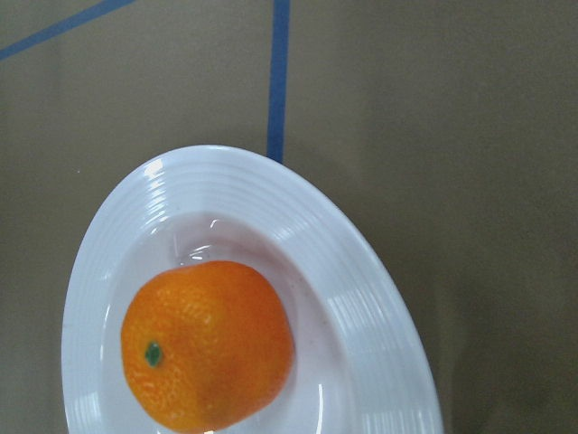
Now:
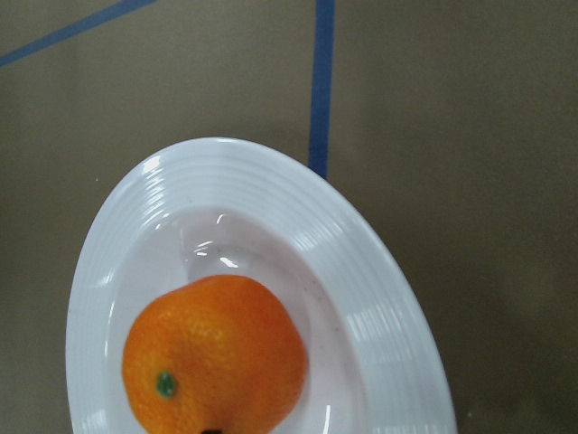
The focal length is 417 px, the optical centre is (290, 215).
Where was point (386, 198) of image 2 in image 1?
[334, 182]
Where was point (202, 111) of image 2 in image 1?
[174, 105]
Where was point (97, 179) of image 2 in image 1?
[79, 172]
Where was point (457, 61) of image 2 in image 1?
[394, 56]
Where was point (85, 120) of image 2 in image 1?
[68, 116]
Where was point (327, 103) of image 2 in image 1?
[284, 96]
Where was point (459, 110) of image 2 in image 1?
[395, 101]
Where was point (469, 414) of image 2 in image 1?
hidden
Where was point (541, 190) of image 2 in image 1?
[464, 171]
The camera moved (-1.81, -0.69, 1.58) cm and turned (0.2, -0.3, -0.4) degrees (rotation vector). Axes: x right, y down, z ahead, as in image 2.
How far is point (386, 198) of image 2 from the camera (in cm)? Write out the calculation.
Match in image 1: (334, 182)
Lens distortion: small
Corrected for the turn = (334, 182) rotated by (-0.2, 0.3, 0.4) degrees = (336, 184)
Disparity in x = 336 - 386 = -50 px
Pixels from centre = 336 - 290 = 46 px
Depth = (focal length · move right - pixels from centre · move ahead) / disparity = (417 · (-1.81) - 46 · 1.58) / (-50) = (-754.77 - 72.68) / (-50) = -827.45 / (-50) = 16.5 cm
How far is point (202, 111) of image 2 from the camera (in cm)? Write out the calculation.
Match in image 1: (174, 105)
Lens distortion: small
Corrected for the turn = (174, 105) rotated by (-0.2, 0.3, 0.4) degrees = (177, 106)
Disparity in x = 177 - 202 = -25 px
Pixels from centre = 177 - 290 = -113 px
Depth = (focal length · move right - pixels from centre · move ahead) / disparity = (417 · (-1.81) - (-113) · 1.58) / (-25) = (-754.77 - (-178.54)) / (-25) = -576.23 / (-25) = 23.0 cm
